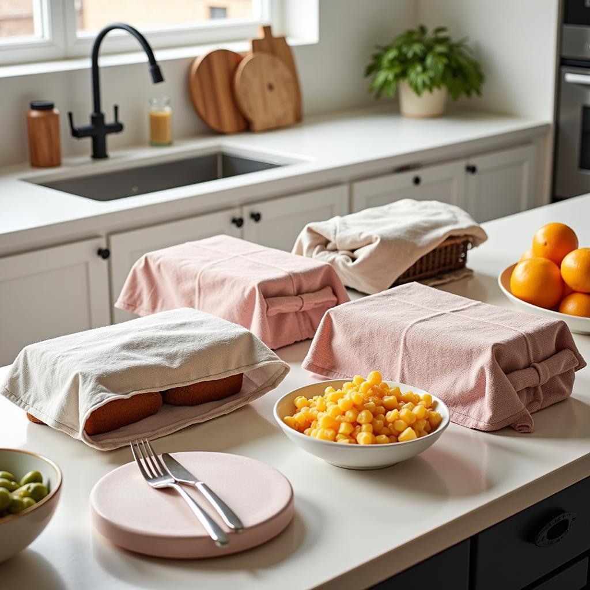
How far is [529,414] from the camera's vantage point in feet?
4.07

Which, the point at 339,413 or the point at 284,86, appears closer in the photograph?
the point at 339,413

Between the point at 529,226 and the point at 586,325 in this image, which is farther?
the point at 529,226

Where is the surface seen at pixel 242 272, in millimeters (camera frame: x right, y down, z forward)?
(-85, -37, 1521)

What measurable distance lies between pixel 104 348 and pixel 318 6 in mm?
2807

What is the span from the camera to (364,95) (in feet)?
13.2

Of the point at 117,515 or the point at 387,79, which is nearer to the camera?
the point at 117,515

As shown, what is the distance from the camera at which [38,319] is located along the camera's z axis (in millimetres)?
2402

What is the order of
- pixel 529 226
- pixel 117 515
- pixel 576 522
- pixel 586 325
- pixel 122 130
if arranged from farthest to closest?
pixel 122 130
pixel 529 226
pixel 586 325
pixel 576 522
pixel 117 515

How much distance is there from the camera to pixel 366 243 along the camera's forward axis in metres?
1.72

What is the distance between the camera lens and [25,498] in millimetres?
920

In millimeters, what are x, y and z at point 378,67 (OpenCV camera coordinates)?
(343, -933, 3855)

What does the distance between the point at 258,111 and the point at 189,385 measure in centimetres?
234

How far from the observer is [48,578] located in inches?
36.3

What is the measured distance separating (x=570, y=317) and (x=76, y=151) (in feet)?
6.77

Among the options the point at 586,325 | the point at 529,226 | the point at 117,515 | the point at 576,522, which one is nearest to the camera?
the point at 117,515

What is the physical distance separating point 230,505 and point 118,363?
10.8 inches

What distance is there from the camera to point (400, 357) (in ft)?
4.27

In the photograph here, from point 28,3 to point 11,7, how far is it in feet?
0.21

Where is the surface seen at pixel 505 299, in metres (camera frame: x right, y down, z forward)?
(0.38, 0.01, 1.70)

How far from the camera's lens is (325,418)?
1.11 metres

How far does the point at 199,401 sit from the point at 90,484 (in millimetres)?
219

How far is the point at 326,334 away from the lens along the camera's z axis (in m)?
1.39
